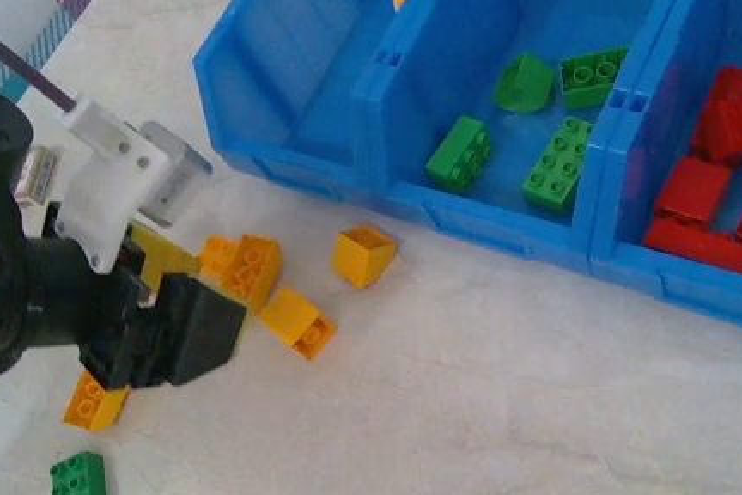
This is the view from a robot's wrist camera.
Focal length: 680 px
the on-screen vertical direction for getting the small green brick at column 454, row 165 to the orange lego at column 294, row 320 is down
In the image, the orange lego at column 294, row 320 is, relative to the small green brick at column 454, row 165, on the left.
